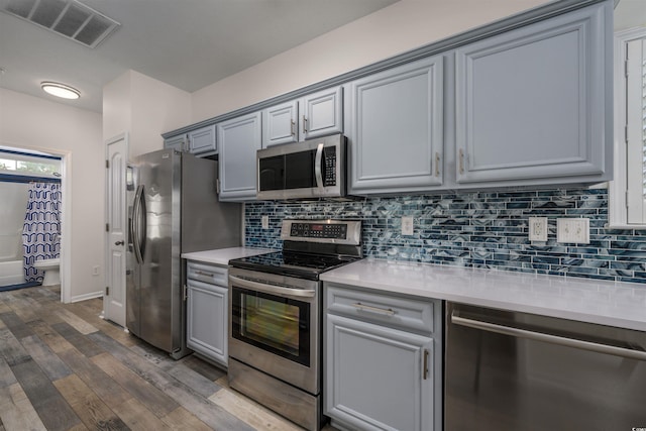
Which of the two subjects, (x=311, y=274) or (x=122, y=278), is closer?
(x=311, y=274)

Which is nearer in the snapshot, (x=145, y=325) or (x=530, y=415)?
(x=530, y=415)

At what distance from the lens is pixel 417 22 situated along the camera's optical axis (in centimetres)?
196

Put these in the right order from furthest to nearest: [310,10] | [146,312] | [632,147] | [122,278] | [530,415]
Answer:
[122,278], [146,312], [310,10], [632,147], [530,415]

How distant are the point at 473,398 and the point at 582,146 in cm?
117

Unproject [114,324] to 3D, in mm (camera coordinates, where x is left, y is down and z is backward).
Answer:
(2362, 1235, -3088)

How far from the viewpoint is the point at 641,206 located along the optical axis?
1.31 metres

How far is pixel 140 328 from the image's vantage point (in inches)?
101

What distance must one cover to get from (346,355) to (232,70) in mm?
3011

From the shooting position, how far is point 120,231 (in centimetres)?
307

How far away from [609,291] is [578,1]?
126 centimetres

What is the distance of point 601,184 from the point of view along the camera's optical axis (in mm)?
1359

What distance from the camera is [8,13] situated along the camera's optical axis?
211 centimetres

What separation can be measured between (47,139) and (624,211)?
18.7 ft

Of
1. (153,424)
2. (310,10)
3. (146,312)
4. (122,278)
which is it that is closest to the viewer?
(153,424)

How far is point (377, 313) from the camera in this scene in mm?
1368

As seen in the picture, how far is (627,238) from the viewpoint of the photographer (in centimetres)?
132

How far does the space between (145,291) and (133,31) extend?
2.29 m

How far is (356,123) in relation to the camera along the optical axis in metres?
1.78

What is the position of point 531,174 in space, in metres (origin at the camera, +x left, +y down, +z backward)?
(-0.98, -0.19, -1.28)

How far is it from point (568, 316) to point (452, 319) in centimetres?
38

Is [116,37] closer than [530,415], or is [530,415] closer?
[530,415]

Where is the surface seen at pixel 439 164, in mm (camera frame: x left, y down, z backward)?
(-643, -284, -1502)
